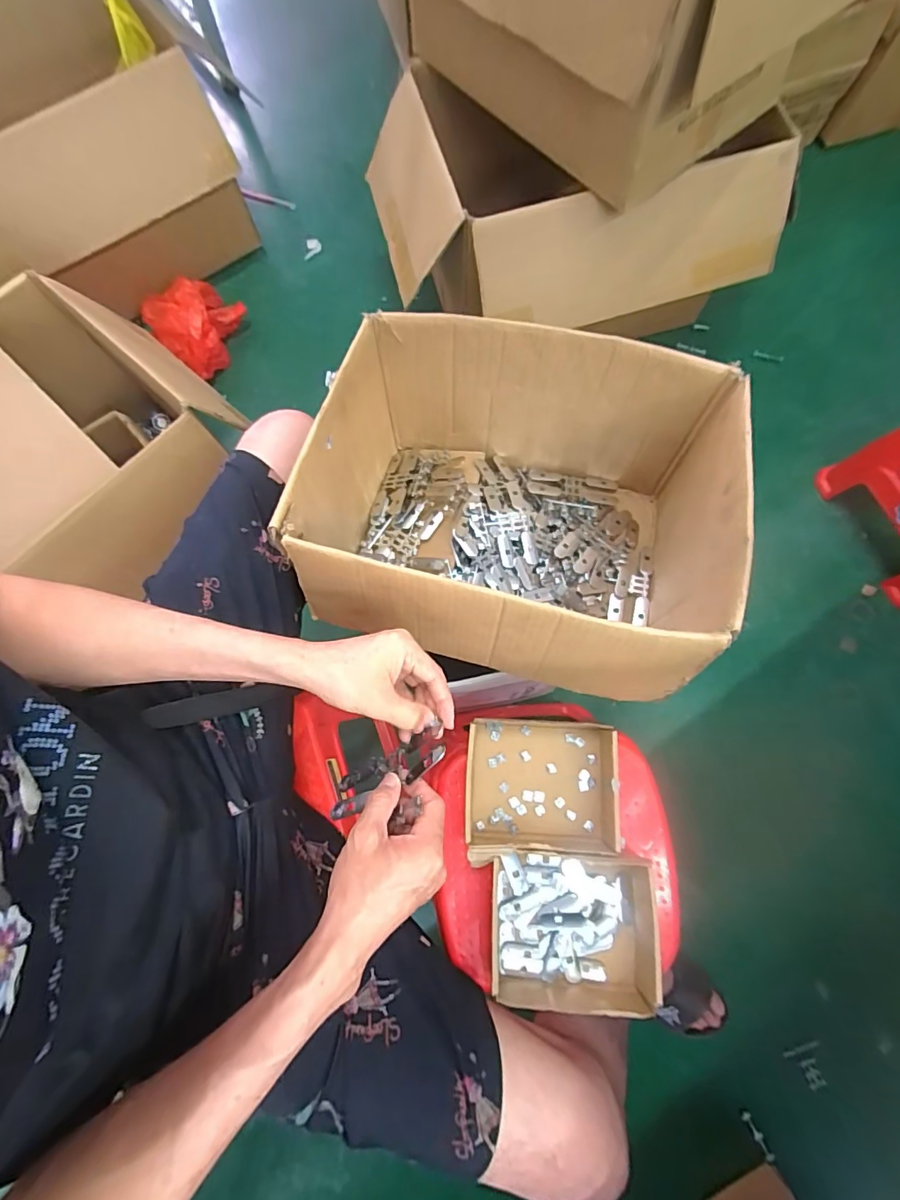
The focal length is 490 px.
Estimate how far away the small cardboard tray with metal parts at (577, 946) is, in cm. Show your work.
Edge pixels: (492, 935), (659, 935)
Actual size: about 17.9 cm
Size in the image = 659 - 492 = 167 px
Distance = focal length * actual size / size in the image = 490 * 17.9 / 167 = 52.5 cm
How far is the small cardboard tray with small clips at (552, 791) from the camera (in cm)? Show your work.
Edge pixels: (465, 791), (617, 791)
Actual size: about 17.4 cm
Size in the image = 617 - 465 = 152 px
Distance = focal length * actual size / size in the image = 490 * 17.4 / 152 = 56.1 cm
